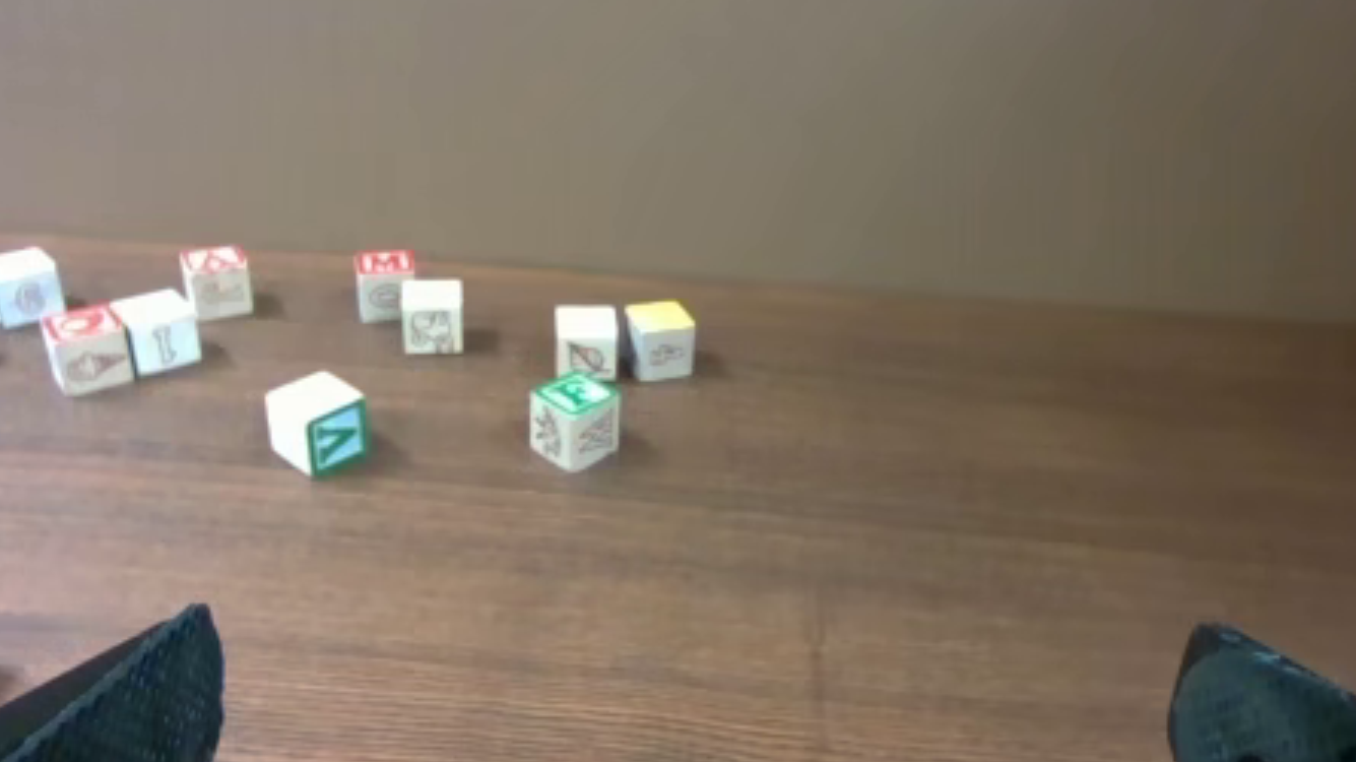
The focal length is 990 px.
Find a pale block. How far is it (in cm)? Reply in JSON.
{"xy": [163, 321], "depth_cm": 47.5}
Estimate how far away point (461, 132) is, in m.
0.60
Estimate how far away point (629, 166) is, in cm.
60.6
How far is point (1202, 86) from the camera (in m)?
0.58
